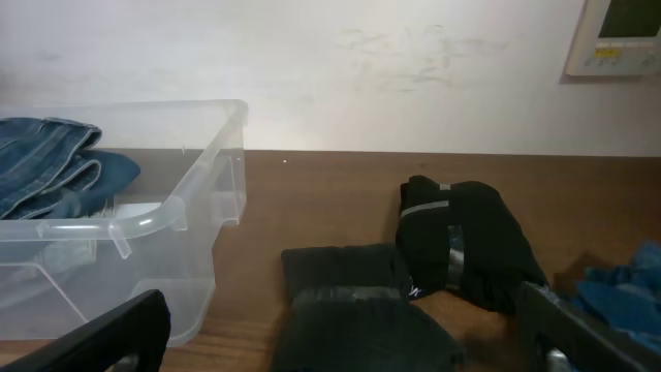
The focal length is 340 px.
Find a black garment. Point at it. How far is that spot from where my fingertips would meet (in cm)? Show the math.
Where the fingertips would meet: at (326, 307), depth ~ 9.5 cm
Black garment: at (460, 234), depth ~ 31.7 cm
Ahead = object depth - fingertip depth = 31.7 - 9.5 = 22.2 cm
Right of the fingertips ~ 12.6 cm
Down from the fingertips ~ 1.2 cm
Distance = sqrt(ahead**2 + right**2 + down**2) = sqrt(22.2**2 + 12.6**2 + 1.2**2) = 25.6 cm
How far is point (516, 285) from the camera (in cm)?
28.5
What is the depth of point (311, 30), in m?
0.53
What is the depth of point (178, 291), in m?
0.25
